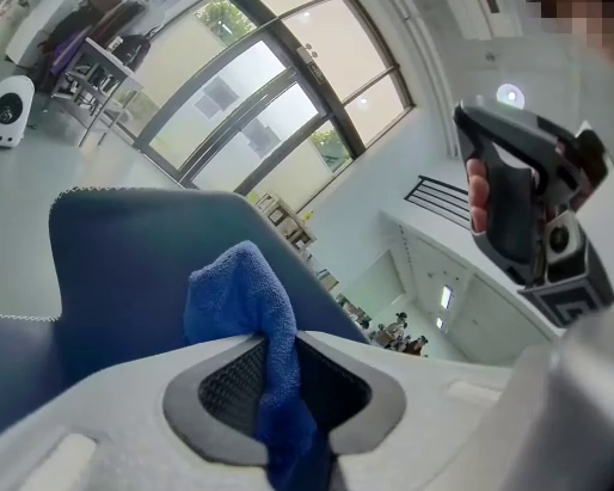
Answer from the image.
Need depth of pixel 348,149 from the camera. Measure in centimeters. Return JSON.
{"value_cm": 290.0}
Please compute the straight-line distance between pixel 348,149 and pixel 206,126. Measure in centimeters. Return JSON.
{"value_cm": 227.8}
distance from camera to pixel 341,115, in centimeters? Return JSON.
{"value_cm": 250.8}
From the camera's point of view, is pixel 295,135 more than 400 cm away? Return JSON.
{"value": false}
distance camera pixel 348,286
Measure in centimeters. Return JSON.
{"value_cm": 426.0}
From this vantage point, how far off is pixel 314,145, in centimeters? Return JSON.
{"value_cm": 265.3}
